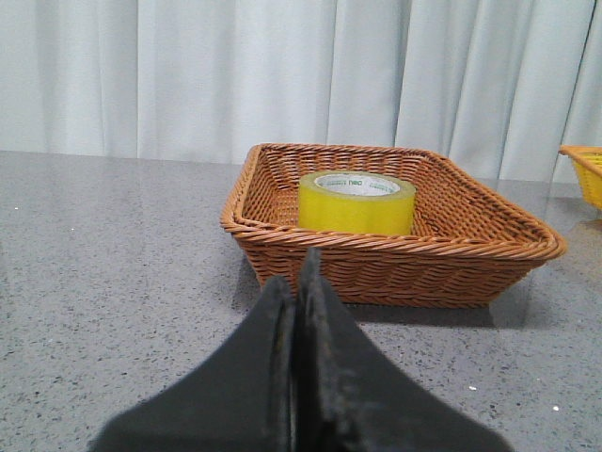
> is pixel (46, 381) closer than 130 millimetres to the camera
(yes/no)
no
> Estimate how far from the lens pixel (64, 263) is. Roughly is fine. Write numbers in words.
three hundred ninety millimetres
> Camera-to-pixel (278, 349) range? Roughly is fine. Write numbers in words.
eighty-four millimetres
> From this vantage point, how far off is pixel (487, 283)? Roughly is fine. Write numbers in words.
three hundred twenty-seven millimetres
> The brown basket at (395, 268) — depth? Roughly is fine. Write numbers in words.
three hundred twelve millimetres
> Tell me how much more distant pixel (275, 266) is than pixel (246, 394). Roughly is fine. Write numbers in words.
two hundred fifty-five millimetres
> Give me the range from the camera to pixel (162, 276). Roughly is fine. Write numbers in words.
three hundred seventy-five millimetres
